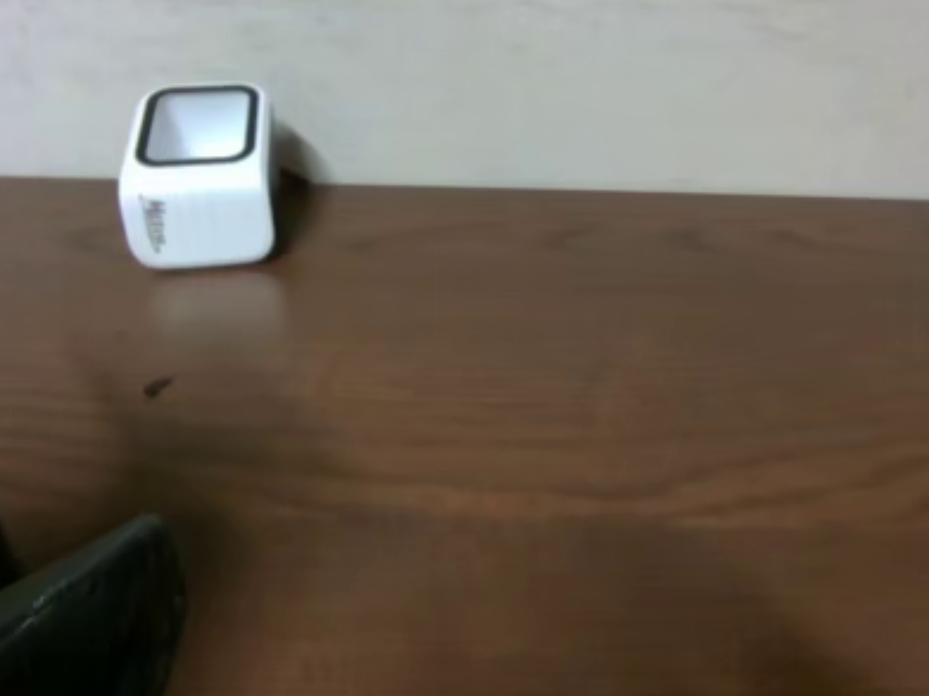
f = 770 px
Work out how far the white barcode scanner near (198, 162) is from the camera's viewpoint. Answer in a sentence.
Answer: It's about 18.7 in away.
Does the white barcode scanner near (198, 162) measure less than 2 in from side to side? Write 1 for yes and 0 for no.
Answer: 0
